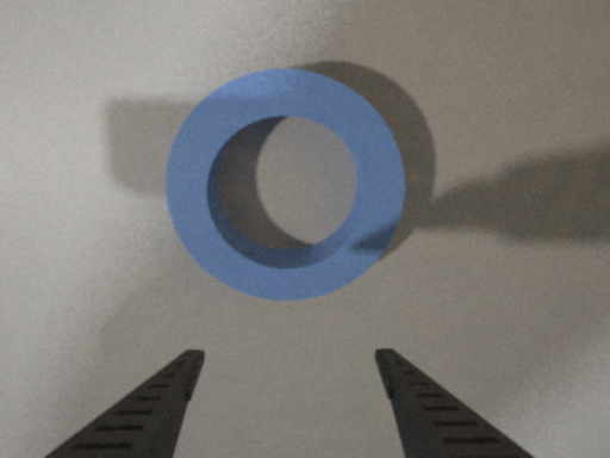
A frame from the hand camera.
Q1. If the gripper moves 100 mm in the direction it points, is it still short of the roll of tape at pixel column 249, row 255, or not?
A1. No.

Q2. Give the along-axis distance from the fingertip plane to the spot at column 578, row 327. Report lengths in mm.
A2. 93 mm.

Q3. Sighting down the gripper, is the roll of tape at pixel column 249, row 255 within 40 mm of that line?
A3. Yes.

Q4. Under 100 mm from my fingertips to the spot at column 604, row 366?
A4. No.

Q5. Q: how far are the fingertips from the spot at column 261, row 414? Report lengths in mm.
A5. 160 mm.

